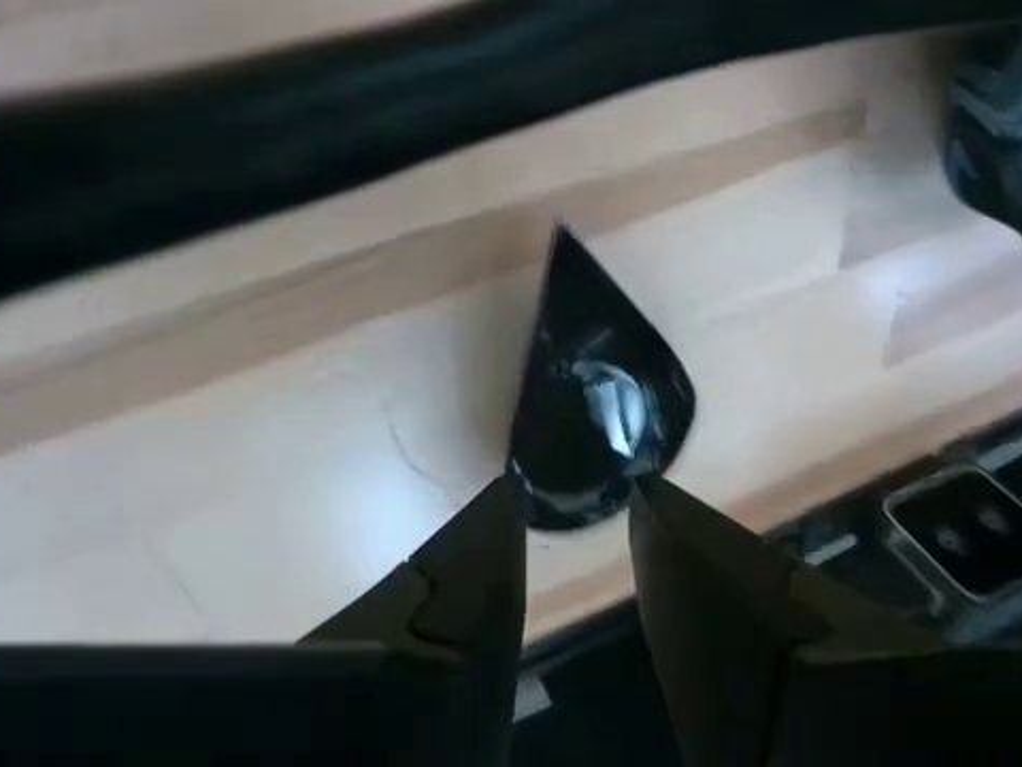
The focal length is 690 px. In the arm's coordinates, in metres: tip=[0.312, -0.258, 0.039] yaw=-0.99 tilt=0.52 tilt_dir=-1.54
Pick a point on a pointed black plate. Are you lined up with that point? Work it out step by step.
Pointed black plate: pixel (607, 393)
Where the gripper would land: (468, 365)
Error right in the image ≈ 0.023 m
Error up in the image ≈ -0.002 m
Image right, in the arm's axes = (cos(yaw), sin(yaw)) = (cos(-0.99), sin(-0.99)) = (0.549, -0.836)
Image up, in the arm's axes = (-sin(yaw), cos(yaw)) = (0.836, 0.549)
Move = error right · image right + error up · image up = 0.023 · (0.549, -0.836) + (-0.002) · (0.836, 0.549) = (0.011, -0.020) m
New position = tip + move = (0.312, -0.258) + (0.011, -0.020) = (0.323, -0.278) m
Length of the move = √(0.011² + (-0.020)²) = 0.023 m
Lined up (within 0.02 m)? 0.023 ≥ 0.02, so no
